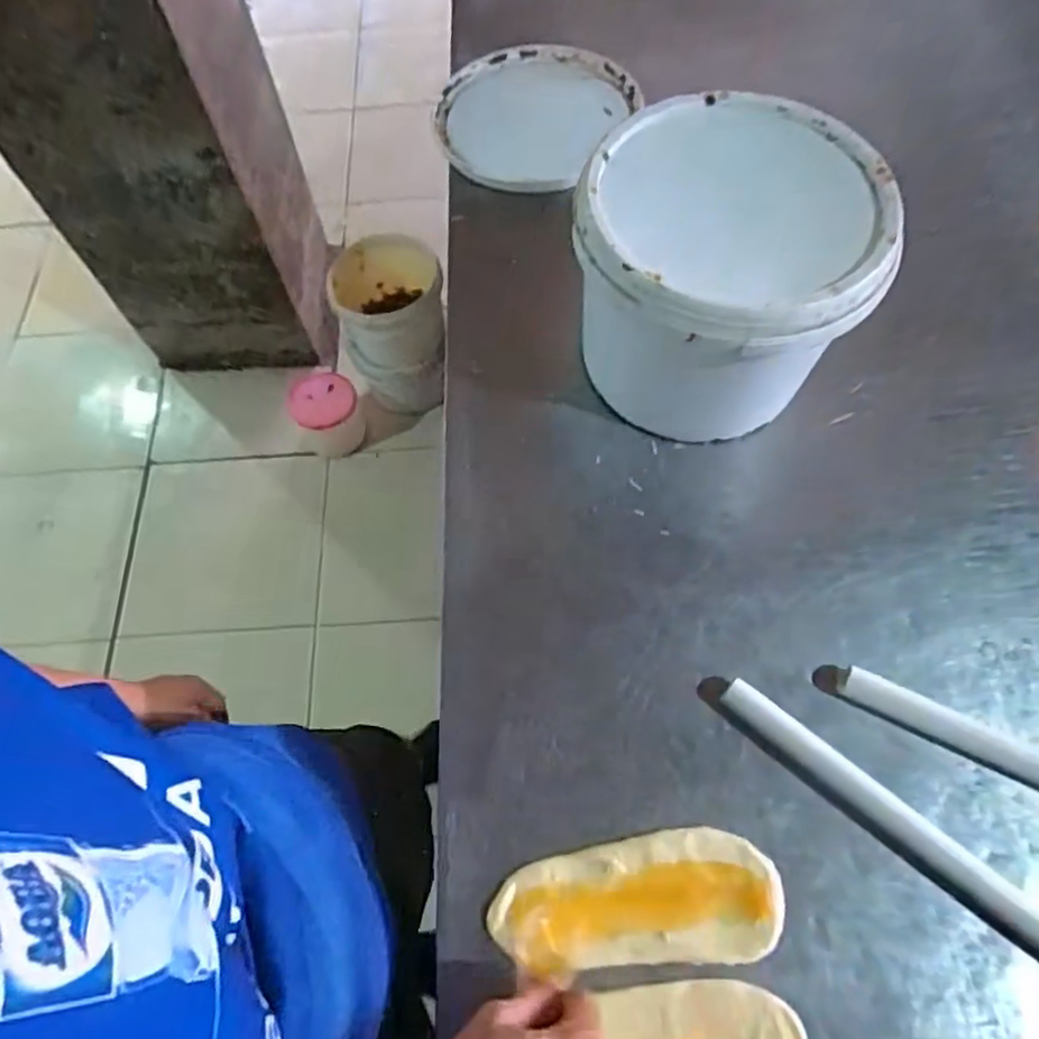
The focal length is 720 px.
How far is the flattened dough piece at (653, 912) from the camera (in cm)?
45.7
